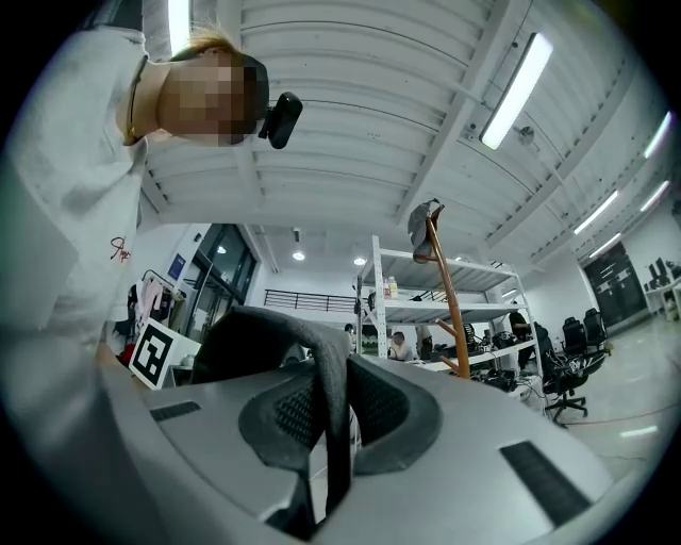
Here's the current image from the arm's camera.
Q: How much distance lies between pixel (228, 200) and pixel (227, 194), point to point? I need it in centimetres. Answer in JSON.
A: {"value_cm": 9}
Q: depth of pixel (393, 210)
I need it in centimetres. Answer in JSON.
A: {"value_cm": 208}
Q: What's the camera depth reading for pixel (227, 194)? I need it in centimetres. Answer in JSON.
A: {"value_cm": 178}
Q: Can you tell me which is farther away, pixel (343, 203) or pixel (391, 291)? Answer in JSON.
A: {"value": "pixel (343, 203)"}
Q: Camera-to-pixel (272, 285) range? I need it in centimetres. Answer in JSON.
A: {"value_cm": 640}
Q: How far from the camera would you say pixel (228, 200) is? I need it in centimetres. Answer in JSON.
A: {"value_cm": 181}
